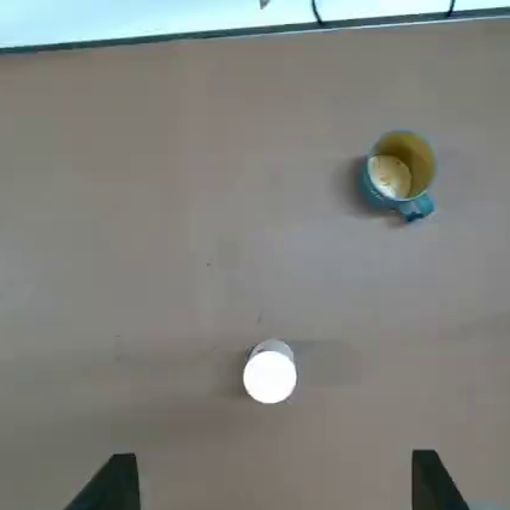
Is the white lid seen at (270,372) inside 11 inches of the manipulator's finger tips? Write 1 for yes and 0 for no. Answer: 0
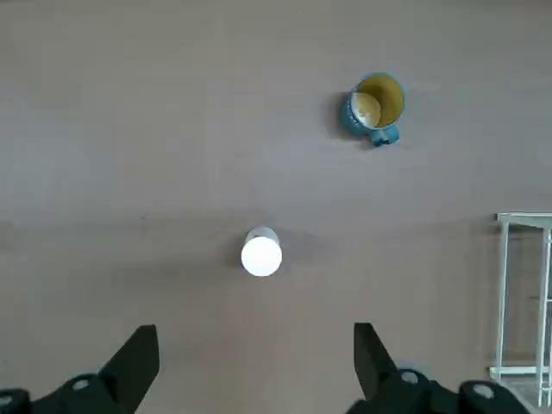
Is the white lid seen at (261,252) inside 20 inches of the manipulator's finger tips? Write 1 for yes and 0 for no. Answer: 1
